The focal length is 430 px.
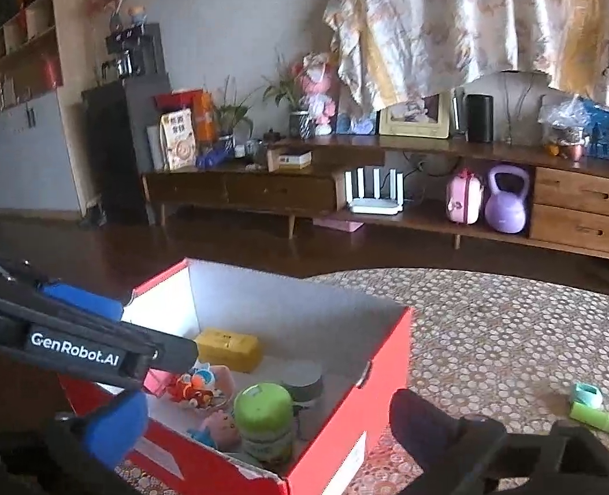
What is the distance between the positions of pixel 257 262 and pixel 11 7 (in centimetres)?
289.7

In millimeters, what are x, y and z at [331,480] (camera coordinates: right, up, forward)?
(22, -163, 273)

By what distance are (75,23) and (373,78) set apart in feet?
6.76

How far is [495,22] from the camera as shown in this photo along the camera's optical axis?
1460 mm

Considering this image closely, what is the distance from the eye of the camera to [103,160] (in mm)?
2431

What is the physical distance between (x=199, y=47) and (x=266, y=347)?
224.0 cm

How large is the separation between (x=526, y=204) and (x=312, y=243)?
985mm

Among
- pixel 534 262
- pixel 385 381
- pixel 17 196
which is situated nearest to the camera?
pixel 385 381

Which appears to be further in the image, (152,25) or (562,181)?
(152,25)

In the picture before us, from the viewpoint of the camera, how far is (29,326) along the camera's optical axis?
12.6 cm

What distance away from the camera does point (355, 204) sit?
192.3cm

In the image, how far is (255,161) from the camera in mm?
2051

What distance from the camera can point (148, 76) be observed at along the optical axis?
7.393ft

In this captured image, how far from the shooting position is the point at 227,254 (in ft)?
6.55

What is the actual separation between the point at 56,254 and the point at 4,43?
205.5cm

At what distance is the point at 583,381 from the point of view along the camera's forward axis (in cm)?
39.2

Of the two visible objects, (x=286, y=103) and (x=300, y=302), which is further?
(x=286, y=103)

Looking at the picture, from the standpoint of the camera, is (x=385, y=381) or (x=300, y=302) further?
(x=300, y=302)

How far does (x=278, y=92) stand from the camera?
1985 mm

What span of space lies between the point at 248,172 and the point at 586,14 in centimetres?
171.2

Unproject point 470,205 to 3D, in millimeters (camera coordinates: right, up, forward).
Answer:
(662, 177, 1627)

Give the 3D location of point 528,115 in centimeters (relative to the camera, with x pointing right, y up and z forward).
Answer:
(99.6, 60.5, 166.8)

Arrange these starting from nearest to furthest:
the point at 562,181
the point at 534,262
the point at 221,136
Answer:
the point at 562,181
the point at 534,262
the point at 221,136
